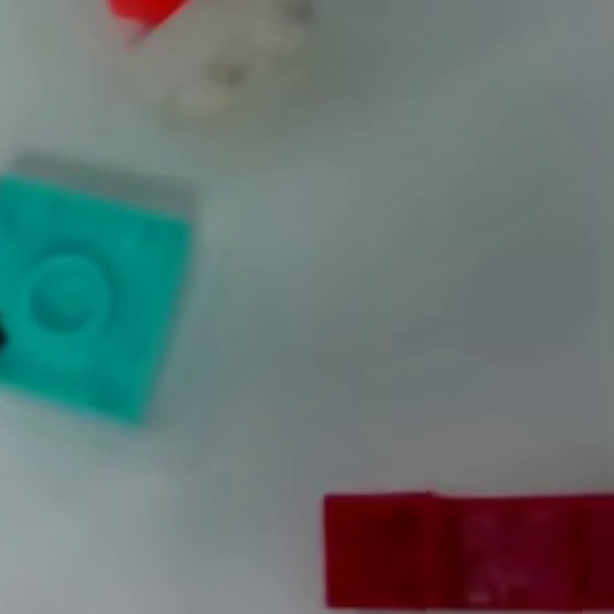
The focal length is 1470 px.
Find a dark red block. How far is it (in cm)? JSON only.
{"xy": [534, 554], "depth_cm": 20.4}
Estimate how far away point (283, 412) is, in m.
0.223
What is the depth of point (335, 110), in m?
0.238
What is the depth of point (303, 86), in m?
0.240
